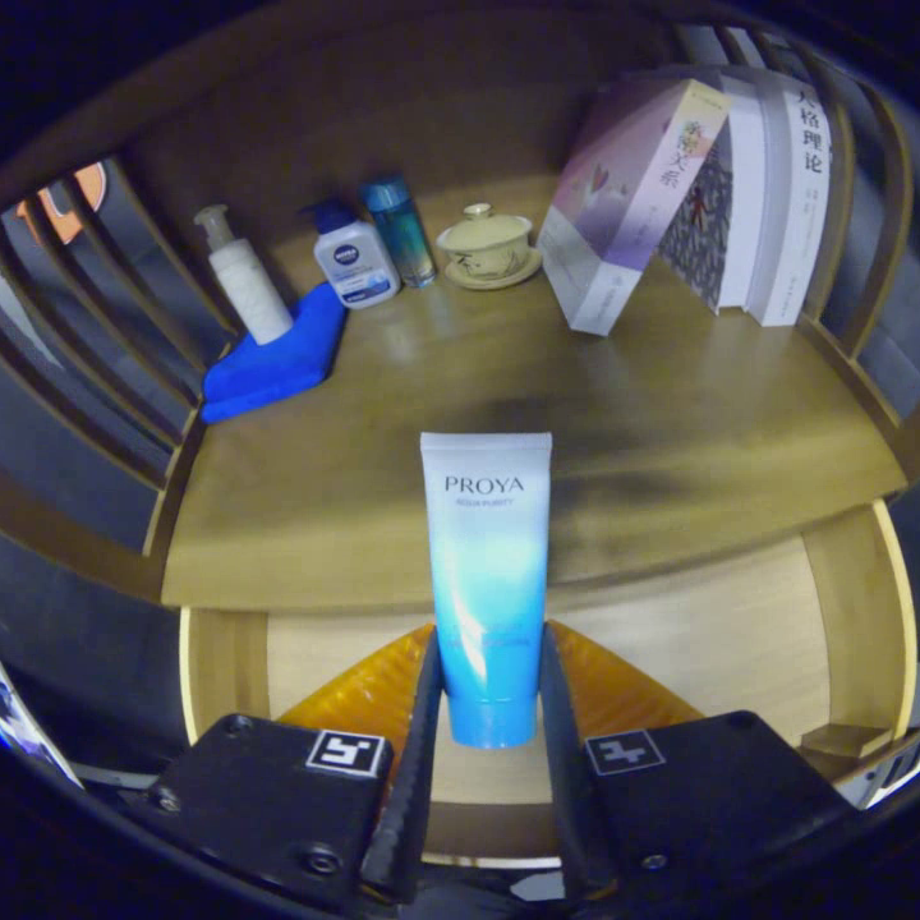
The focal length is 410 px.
Measuring x from the photo's centre, increasing to the left, is the blue cloth near x=280, y=358's horizontal error positive or negative? positive
If this were one lens of a stereo pair, which would show the smaller disparity between left and right images: the white pump bottle near x=243, y=276 or the white-and-blue cosmetic tube? the white pump bottle
After releasing the white pump bottle near x=243, y=276, which way in the camera image should the wrist move to get to the white-and-blue cosmetic tube, right or left? right
To push the white pump bottle near x=243, y=276 toward the white-and-blue cosmetic tube, which side of the white pump bottle near x=243, y=276 does my hand go on, right or left, from the camera's view? left
